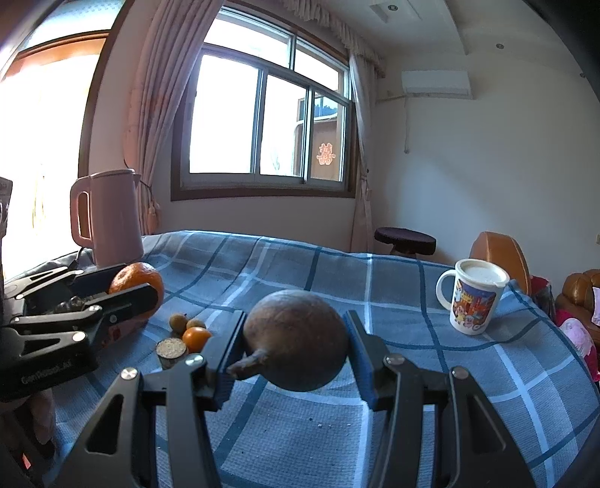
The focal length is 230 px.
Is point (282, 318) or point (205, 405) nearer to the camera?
point (205, 405)

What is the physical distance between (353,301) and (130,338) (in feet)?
1.105

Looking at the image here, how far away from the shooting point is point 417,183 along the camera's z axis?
209.7cm

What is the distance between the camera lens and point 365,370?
2.94 inches

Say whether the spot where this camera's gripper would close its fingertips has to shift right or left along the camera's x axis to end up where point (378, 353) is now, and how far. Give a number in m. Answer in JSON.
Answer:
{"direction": "right", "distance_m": 0.032}

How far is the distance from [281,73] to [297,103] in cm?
32.7

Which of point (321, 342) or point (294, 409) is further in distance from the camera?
point (294, 409)

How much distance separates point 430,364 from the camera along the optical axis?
216mm

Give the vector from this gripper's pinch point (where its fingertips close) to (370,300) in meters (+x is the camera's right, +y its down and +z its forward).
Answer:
(0.129, 0.037, 0.235)

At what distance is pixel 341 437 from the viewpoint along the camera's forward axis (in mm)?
137

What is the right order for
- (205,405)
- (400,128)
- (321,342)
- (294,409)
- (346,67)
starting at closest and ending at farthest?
(205,405) < (321,342) < (294,409) < (346,67) < (400,128)

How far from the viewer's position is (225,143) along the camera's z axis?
4.396 ft

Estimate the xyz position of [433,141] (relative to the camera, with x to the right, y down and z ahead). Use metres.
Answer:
(1.461, -1.198, 1.837)

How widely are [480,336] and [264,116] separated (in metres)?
1.708

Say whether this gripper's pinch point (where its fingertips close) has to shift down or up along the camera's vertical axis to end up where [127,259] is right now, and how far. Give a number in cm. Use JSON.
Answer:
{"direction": "up", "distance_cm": 3.1}

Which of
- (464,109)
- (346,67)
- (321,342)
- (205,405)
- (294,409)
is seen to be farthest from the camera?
(346,67)

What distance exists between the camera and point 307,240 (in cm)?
201.3

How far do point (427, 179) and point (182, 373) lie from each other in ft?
8.398

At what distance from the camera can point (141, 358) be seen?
19.8cm

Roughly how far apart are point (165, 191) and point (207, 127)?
0.507 m

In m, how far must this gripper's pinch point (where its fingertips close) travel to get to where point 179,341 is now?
0.148

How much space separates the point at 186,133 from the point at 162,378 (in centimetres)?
135.1

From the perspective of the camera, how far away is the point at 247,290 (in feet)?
1.192

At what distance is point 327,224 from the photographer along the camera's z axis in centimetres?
216.0

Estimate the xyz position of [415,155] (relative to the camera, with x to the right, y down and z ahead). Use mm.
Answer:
(1310, -1082, 2038)

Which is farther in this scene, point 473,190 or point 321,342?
point 473,190

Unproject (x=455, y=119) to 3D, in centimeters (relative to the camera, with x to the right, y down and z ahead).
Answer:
(164.6, -139.6, 157.0)
